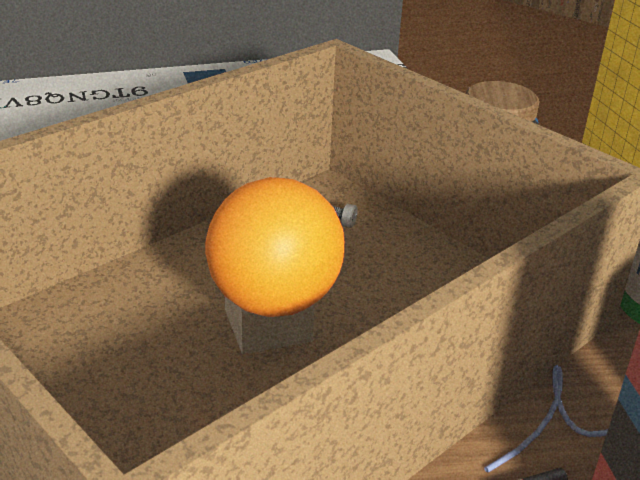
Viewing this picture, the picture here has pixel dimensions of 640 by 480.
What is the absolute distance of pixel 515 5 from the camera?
4008 mm

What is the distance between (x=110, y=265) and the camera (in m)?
0.65

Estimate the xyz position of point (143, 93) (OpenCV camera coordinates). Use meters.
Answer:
(-0.186, -0.154, 0.911)

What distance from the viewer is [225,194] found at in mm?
706

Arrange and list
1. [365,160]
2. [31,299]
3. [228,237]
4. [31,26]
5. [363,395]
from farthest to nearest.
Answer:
[31,26], [365,160], [31,299], [228,237], [363,395]

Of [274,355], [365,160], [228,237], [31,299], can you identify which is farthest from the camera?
[365,160]

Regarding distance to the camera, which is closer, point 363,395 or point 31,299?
point 363,395

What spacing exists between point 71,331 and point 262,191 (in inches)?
7.31

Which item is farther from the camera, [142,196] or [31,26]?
[31,26]

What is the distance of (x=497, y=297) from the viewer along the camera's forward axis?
18.47 inches

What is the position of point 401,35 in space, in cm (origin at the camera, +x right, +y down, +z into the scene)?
(34.2, -85.9, 362.9)

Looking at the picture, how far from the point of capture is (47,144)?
57.0cm

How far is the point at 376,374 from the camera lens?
1.360 feet

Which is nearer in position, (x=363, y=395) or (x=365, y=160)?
(x=363, y=395)

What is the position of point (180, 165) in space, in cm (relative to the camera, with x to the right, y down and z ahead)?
(-10.6, -5.7, 65.9)

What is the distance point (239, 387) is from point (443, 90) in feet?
0.90

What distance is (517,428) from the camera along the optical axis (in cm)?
52.9

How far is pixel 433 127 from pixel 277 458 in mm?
354

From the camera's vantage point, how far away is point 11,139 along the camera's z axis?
1.840ft

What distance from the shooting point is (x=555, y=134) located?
0.60 meters

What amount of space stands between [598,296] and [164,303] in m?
0.30

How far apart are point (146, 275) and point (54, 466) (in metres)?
0.29

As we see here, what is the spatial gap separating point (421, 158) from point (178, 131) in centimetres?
19.3
